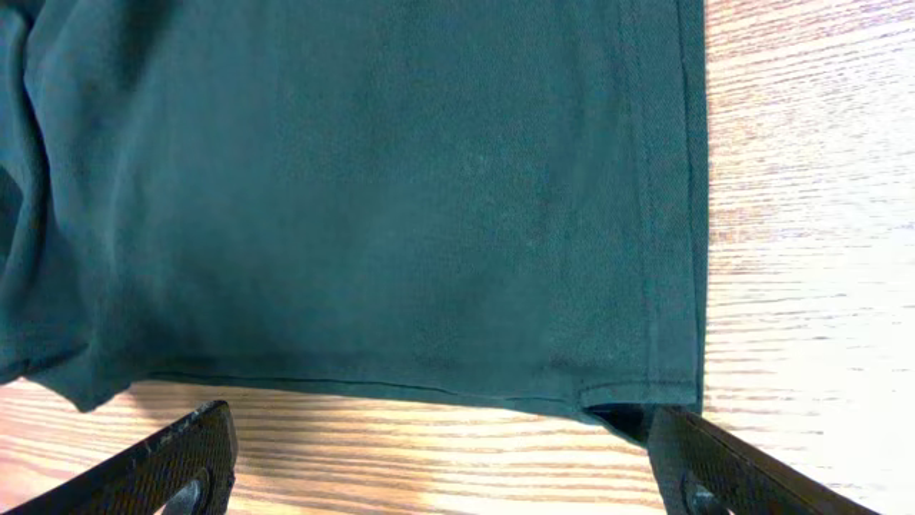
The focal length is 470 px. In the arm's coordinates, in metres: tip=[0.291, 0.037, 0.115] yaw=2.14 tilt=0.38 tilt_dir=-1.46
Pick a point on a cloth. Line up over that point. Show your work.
Cloth: pixel (353, 198)
Where the gripper would land: (548, 263)
Error right in the picture: about -0.100 m
Error up in the picture: about 0.025 m
Picture right, in the arm's axes = (cos(yaw), sin(yaw)) = (cos(2.14), sin(2.14)) = (-0.539, 0.842)
Picture up, in the arm's axes = (-sin(yaw), cos(yaw)) = (-0.842, -0.539)
Move = error right * picture right + error up * picture up = -0.100 * (-0.539, 0.842) + 0.025 * (-0.842, -0.539) = (0.033, -0.098) m
Goal = tip + move = (0.291, 0.037) + (0.033, -0.098) = (0.324, -0.061) m
Distance to move = sqrt(0.033^2 + (-0.098)^2) = 0.103 m
Already lined up (within 0.02 m)? 0.103 >= 0.02, so no
